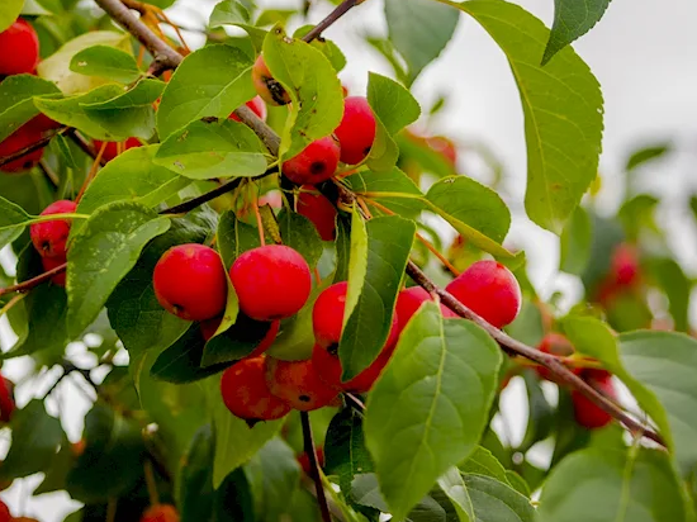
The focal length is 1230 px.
the glossy red fruit near (488, 292) grasp width: 0.6 inches
the glossy red fruit near (488, 292) → the green leaf near (548, 110) length: 2.4 inches
depth to the glossy red fruit near (488, 292): 10.6 inches
